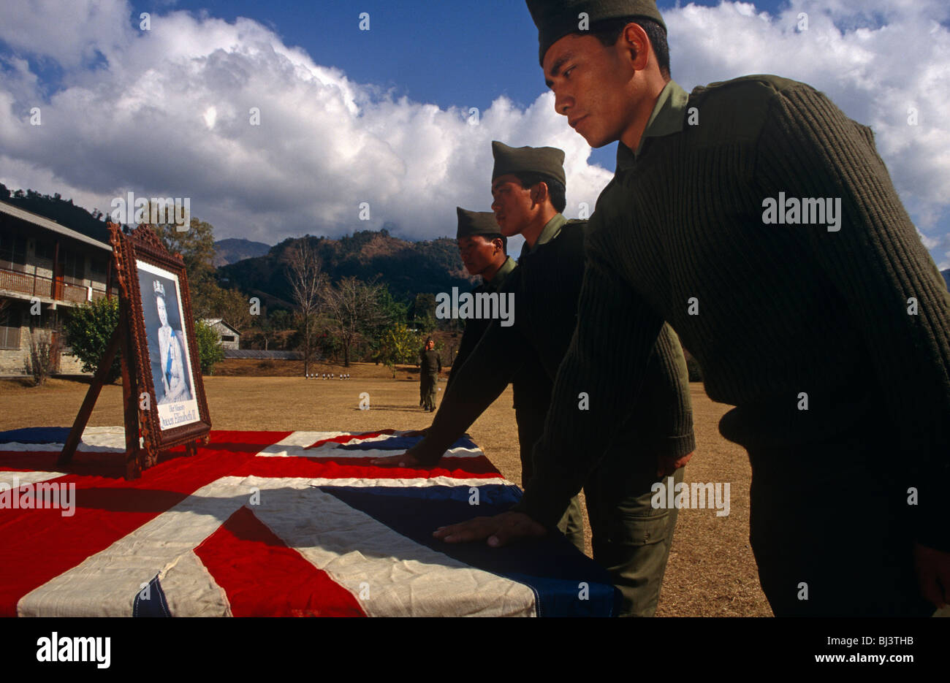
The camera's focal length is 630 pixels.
| camera depth of the olive green garrison cap near (528, 161) (inches) | 83.9 |
| Distance (the olive green garrison cap near (528, 161), the soldier in green sweater near (548, 343)) (inches) | 28.6 |
| greater camera distance (the soldier in green sweater near (548, 343), the surface at (925, 290)) | soldier in green sweater near (548, 343) |
| depth reading for the surface at (829, 549) (inches) | 36.7 |
